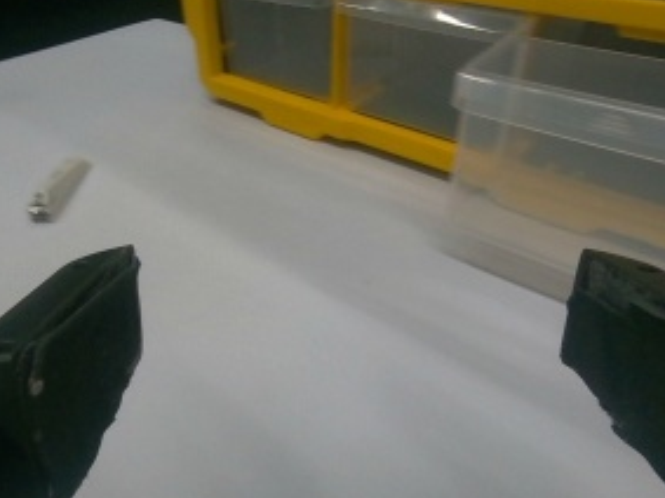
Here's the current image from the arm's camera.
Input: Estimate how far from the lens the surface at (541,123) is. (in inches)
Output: 7.6 in.
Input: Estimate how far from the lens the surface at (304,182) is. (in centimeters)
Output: 33.4 cm.
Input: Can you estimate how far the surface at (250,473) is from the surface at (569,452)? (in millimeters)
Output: 115 mm.
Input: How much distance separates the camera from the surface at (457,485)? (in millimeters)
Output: 178 mm.
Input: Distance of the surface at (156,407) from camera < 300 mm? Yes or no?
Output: Yes.
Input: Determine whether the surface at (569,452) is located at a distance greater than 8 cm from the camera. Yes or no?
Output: Yes.
